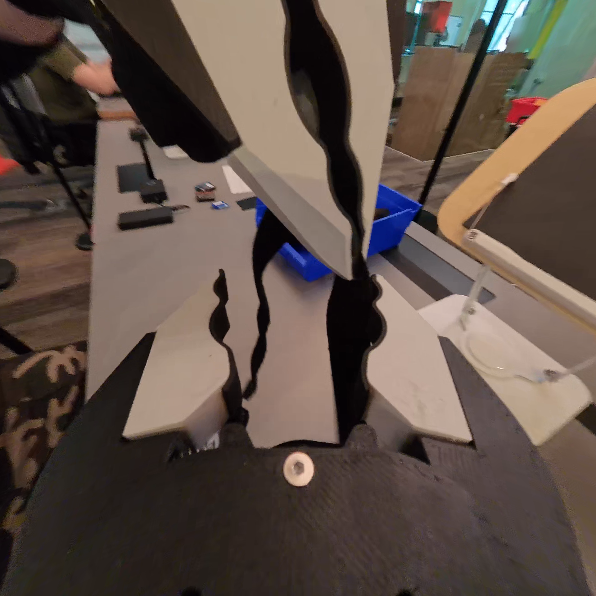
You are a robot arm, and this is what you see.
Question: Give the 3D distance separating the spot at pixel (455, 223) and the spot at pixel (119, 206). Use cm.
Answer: 82.8 centimeters or so.

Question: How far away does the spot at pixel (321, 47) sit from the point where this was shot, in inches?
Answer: The spot at pixel (321, 47) sits about 2.8 inches away.

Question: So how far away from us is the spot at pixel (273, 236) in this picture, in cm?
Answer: 10.8 centimeters, roughly.

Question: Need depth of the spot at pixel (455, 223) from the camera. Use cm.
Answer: It's about 34.5 centimeters away.

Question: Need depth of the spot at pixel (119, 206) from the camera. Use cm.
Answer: Depth: 71.3 centimeters.

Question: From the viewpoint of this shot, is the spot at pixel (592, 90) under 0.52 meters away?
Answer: Yes.

